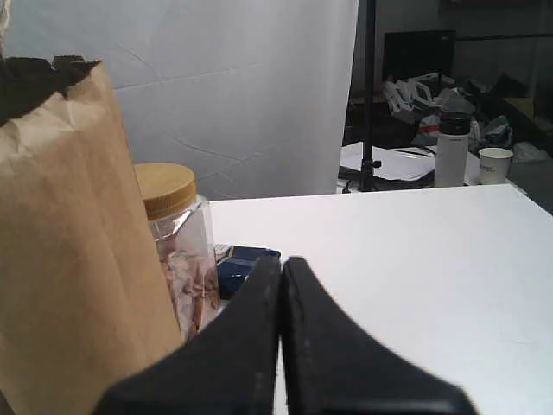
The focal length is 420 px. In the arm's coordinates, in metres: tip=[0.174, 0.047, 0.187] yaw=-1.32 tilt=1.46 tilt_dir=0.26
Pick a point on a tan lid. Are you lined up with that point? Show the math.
Tan lid: pixel (166, 188)
Going straight down, the gripper lands: below the image
Offset right in the image ~ -0.091 m
Offset up in the image ~ 0.221 m
Image right, in the arm's axes = (cos(yaw), sin(yaw)) = (cos(-1.32), sin(-1.32)) = (0.248, -0.969)
Image up, in the arm's axes = (-sin(yaw), cos(yaw)) = (0.969, 0.248)
Move = offset right * image right + offset up * image up = -0.091 * (0.248, -0.969) + 0.221 * (0.969, 0.248) = (0.192, 0.143) m
Target = tip + move = (0.174, 0.047) + (0.192, 0.143) = (0.366, 0.190) m
Length of the move = sqrt(0.192**2 + 0.143**2) = 0.239 m
Lined up (within 0.02 m)? 0.239 >= 0.02, so no
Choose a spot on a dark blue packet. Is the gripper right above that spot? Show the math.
Dark blue packet: pixel (239, 269)
Going straight down, the gripper lands: below the image
Offset right in the image ~ -0.047 m
Offset up in the image ~ 0.287 m
Image right, in the arm's axes = (cos(yaw), sin(yaw)) = (cos(-1.32), sin(-1.32)) = (0.248, -0.969)
Image up, in the arm's axes = (-sin(yaw), cos(yaw)) = (0.969, 0.248)
Move = offset right * image right + offset up * image up = -0.047 * (0.248, -0.969) + 0.287 * (0.969, 0.248) = (0.266, 0.117) m
Target = tip + move = (0.174, 0.047) + (0.266, 0.117) = (0.440, 0.164) m
Length of the move = sqrt(0.266**2 + 0.117**2) = 0.291 m
Lined up (within 0.02 m)? 0.291 >= 0.02, so no
